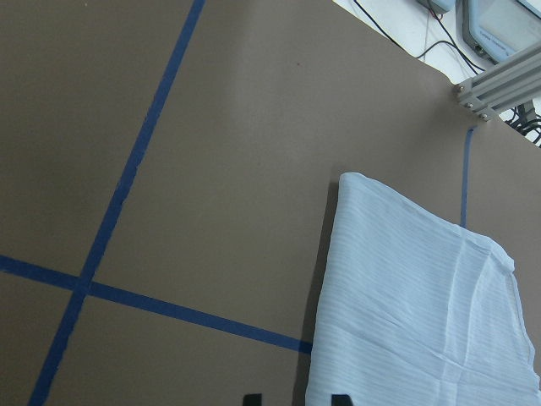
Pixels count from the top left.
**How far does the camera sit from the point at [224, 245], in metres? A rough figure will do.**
0.34

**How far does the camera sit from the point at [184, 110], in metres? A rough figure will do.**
0.35

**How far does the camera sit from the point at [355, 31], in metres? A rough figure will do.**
0.49

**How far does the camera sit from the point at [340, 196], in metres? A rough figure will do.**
0.42

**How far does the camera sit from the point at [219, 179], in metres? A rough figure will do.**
0.35

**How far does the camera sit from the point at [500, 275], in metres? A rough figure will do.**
0.52

